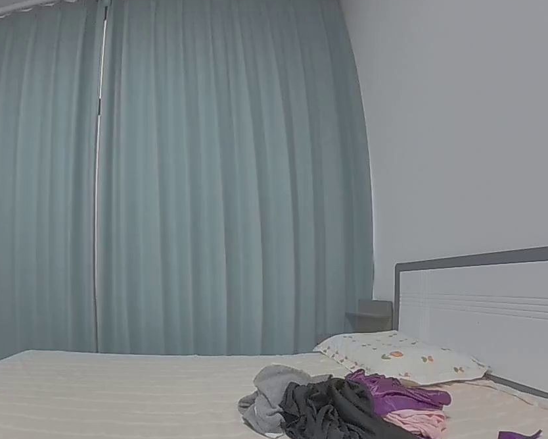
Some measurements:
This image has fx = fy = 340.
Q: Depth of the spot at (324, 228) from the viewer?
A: 7.0 ft
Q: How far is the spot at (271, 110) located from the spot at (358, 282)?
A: 3.9 ft
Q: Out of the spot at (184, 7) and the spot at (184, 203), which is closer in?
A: The spot at (184, 203)
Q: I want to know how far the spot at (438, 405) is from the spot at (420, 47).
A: 5.3 ft
